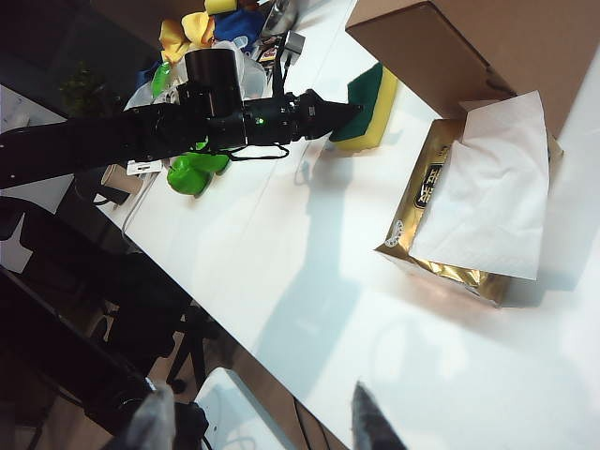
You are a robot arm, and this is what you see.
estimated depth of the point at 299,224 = 58.7 centimetres.
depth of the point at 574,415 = 26.7 centimetres.
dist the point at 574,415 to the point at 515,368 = 4.6 centimetres.
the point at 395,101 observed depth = 53.5 centimetres.
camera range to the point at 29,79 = 321.4 centimetres.
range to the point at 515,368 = 30.5 centimetres.
